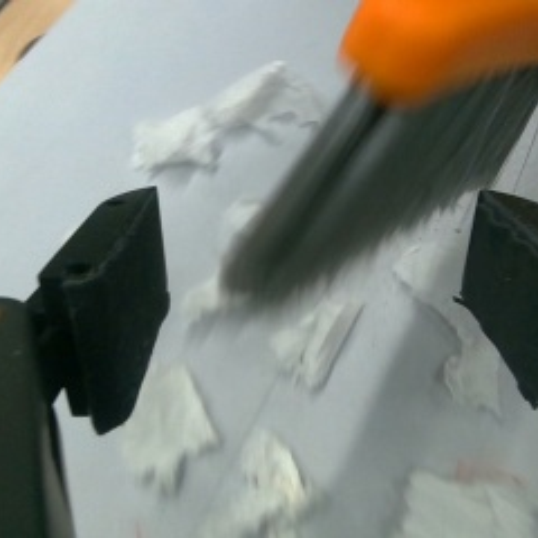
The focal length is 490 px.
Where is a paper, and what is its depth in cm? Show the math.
Location: (169, 431)
Edge pixels: (129, 467), (195, 394)
Size in pixels = √((195 - 129)² + (467 - 394)²) = 98 px
True size ≈ 4.5 cm
Distance = focal length × true size / size in pixels = 490 × 4.5 / 98 = 22.5 cm
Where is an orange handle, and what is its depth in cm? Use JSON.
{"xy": [424, 48], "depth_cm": 9.6}
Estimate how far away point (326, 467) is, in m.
0.209
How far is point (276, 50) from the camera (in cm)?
32.2
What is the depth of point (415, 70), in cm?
9.8
